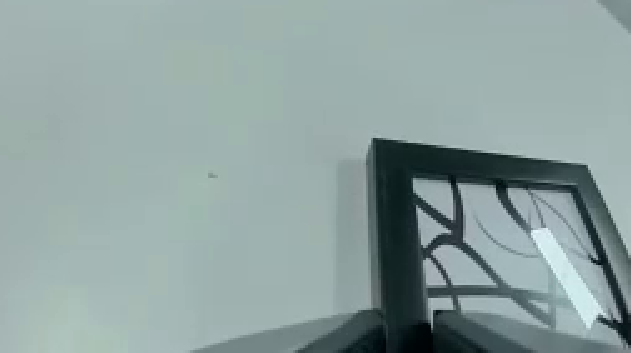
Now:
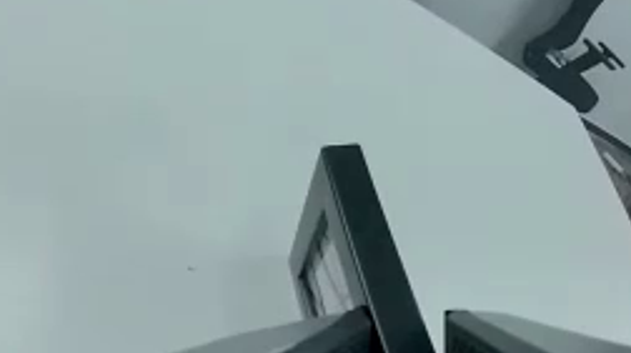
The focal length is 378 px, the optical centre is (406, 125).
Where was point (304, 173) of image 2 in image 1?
[330, 63]
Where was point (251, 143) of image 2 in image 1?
[258, 43]
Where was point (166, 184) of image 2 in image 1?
[164, 98]
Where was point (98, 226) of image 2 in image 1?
[86, 162]
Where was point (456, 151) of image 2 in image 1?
[487, 27]
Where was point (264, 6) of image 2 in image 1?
out of view
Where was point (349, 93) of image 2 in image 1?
out of view
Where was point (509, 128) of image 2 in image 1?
[530, 6]
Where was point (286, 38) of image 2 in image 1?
out of view
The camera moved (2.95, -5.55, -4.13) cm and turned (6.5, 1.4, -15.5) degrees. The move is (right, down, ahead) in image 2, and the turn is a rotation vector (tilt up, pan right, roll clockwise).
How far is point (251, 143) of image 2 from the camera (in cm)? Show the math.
Same point in image 1: (258, 43)
Lens distortion: too large to triangulate
Depth by eye ≈ 24.1 cm
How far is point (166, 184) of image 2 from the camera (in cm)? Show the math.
Same point in image 1: (164, 98)
Lens distortion: too large to triangulate
Depth by eye ≈ 18.8 cm
